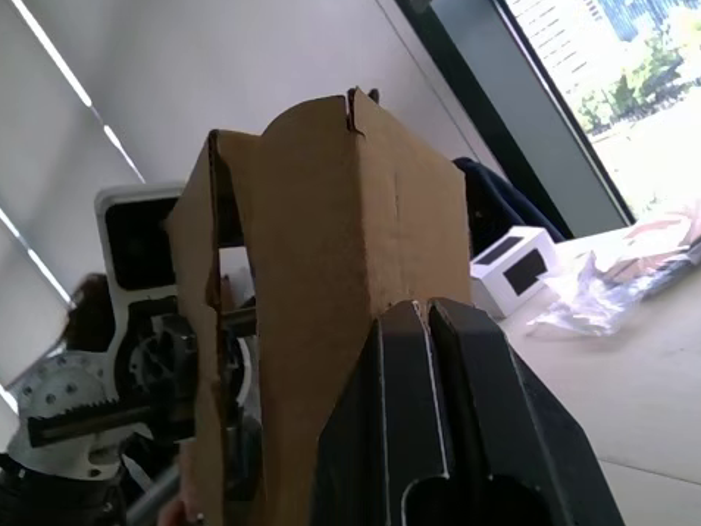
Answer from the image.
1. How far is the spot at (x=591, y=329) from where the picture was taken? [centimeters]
Roughly 53.9 centimeters.
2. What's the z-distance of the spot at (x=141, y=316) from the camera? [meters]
It's roughly 0.246 meters from the lens.
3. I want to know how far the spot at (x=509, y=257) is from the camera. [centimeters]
Its depth is about 71.3 centimeters.
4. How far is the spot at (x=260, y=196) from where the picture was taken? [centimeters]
Roughly 11.3 centimeters.
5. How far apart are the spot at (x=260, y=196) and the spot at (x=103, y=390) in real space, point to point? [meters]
The distance is about 0.204 meters.
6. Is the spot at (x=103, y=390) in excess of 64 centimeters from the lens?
no
